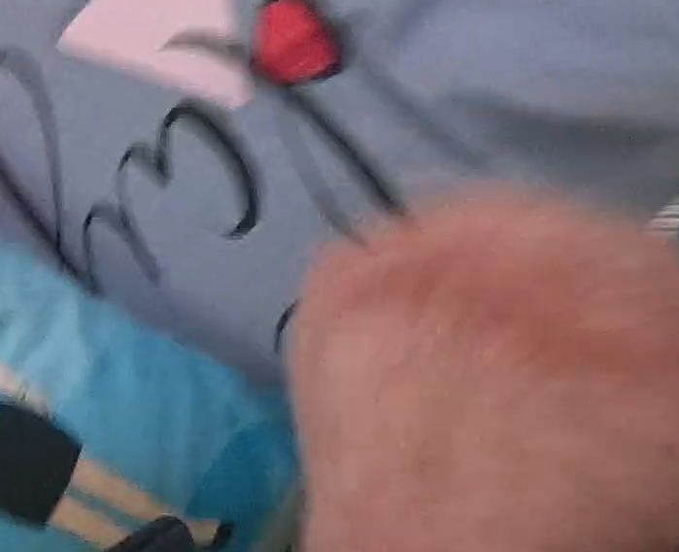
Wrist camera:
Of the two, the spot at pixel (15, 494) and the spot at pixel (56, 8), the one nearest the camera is the spot at pixel (15, 494).
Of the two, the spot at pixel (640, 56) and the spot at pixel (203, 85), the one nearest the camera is the spot at pixel (640, 56).
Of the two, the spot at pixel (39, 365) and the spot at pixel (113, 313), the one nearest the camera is the spot at pixel (39, 365).
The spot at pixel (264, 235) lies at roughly thirty centimetres from the camera.
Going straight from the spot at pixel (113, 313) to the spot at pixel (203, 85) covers ten centimetres.
